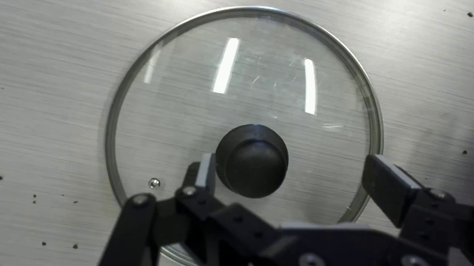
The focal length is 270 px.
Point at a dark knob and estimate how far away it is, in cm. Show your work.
Location: (250, 152)
Endpoints: (251, 124), (251, 197)
Span in the image = 197 − 124 = 73 px
Actual span ≈ 5.6 cm
Depth = focal length × actual span ÷ span in the image = 270 × 5.6 ÷ 73 = 20.7 cm
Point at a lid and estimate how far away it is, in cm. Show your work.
Location: (247, 65)
Endpoints: (116, 95), (382, 131)
Span in the image = √((382 − 116)² + (131 − 95)²) = 268 px
Actual span ≈ 24.4 cm
Depth = focal length × actual span ÷ span in the image = 270 × 24.4 ÷ 268 = 24.6 cm
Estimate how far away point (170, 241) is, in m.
0.113
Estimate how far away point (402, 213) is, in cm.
12.7
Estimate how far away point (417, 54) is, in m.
0.250
